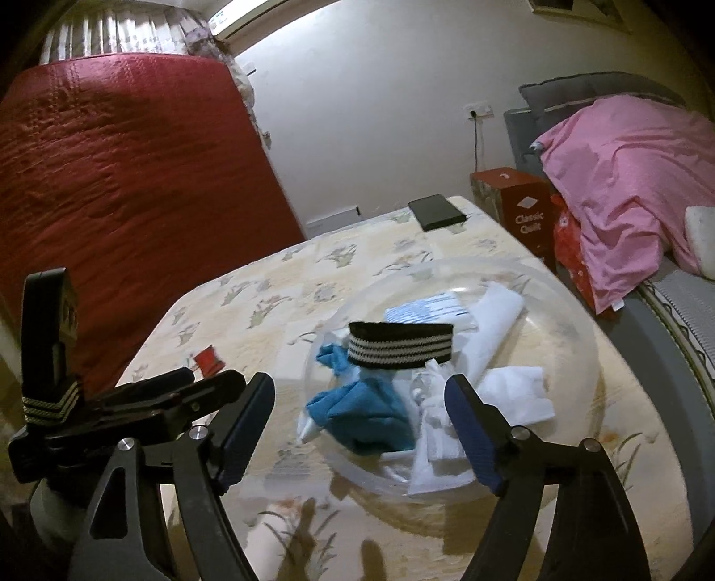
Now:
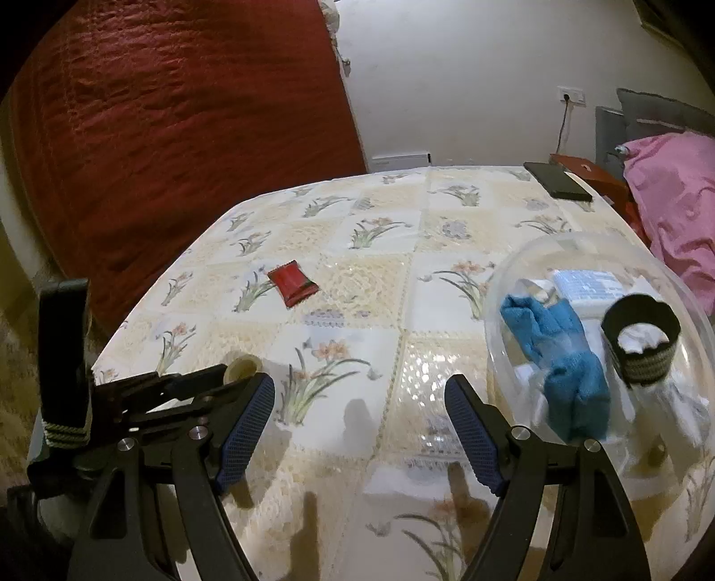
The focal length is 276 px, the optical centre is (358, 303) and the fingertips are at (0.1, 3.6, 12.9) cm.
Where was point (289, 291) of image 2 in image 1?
[206, 370]
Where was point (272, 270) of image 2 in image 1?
[197, 355]
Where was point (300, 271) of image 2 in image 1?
[215, 353]
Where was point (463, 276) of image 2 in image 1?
[319, 334]
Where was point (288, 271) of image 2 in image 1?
[206, 355]
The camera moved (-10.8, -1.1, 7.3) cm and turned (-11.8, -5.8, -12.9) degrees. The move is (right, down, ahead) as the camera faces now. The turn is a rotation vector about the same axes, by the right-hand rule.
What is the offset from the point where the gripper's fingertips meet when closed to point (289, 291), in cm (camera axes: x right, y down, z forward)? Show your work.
In image 1: (206, 370)
Lens distortion: too large to triangulate
Estimated depth ≈ 27.6 cm
Right of the camera = (x - centre x) * depth / focal length = (289 - 358) * 27.6 / 276 = -6.9 cm
Down from the camera = (y - centre y) * depth / focal length = (291 - 303) * 27.6 / 276 = -1.2 cm
Offset = (right, down, depth) - fingertips = (-6.9, -1.2, 27.6) - (0.1, 3.6, 12.9) = (-7.0, -4.8, 14.7) cm
Between the fingers? no
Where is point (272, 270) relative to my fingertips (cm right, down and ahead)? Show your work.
In image 1: (197, 355)
Lens distortion: too large to triangulate
Estimated depth ≈ 31.1 cm
Right of the camera ≈ -10.0 cm
Down from the camera ≈ -3.8 cm
Offset = (right, down, depth) - fingertips = (-10.0, -3.8, 31.1) - (0.1, 3.6, 12.9) = (-10.1, -7.4, 18.2) cm
Between the fingers? no
